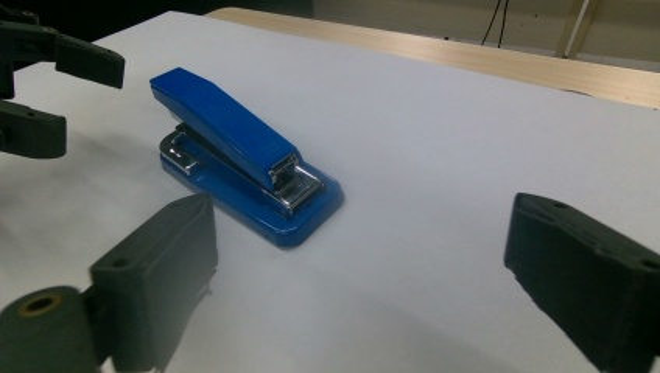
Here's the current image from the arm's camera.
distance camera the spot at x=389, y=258 6.4 inches
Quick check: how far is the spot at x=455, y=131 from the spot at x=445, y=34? 50.2 inches
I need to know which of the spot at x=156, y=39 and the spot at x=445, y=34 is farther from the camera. the spot at x=445, y=34
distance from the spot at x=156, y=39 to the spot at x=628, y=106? 19.3 inches
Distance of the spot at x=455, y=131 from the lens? 9.0 inches
